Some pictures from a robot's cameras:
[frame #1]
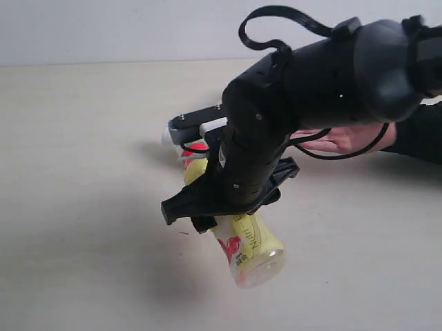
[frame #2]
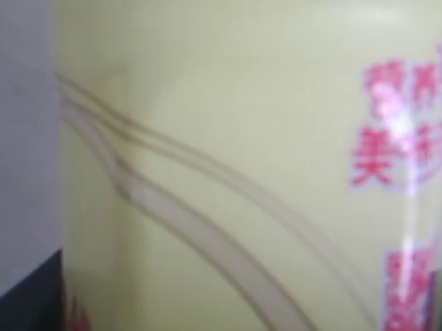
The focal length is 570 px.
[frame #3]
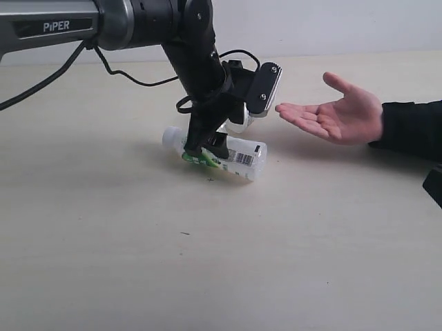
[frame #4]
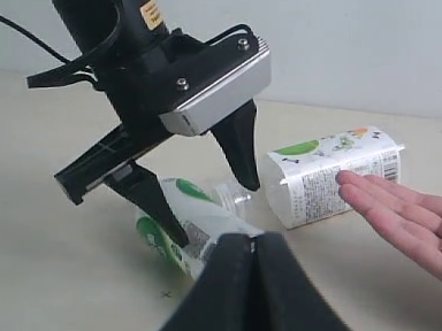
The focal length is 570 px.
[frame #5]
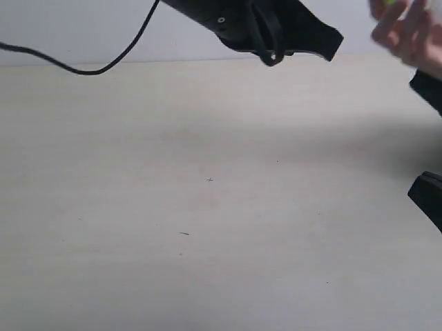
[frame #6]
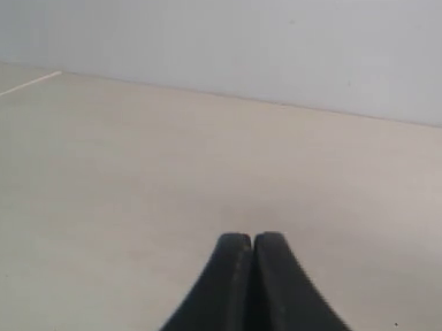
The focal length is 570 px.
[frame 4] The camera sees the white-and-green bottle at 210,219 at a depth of 44 cm.
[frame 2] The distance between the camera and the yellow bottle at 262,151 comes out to 7 cm.
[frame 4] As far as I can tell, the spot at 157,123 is 35 cm from the camera.
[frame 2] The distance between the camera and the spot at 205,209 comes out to 7 cm.
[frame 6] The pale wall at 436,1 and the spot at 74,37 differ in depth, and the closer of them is the pale wall at 436,1.
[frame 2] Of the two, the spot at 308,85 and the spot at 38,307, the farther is the spot at 38,307.
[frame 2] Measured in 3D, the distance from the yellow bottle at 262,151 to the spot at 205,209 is 1 cm.
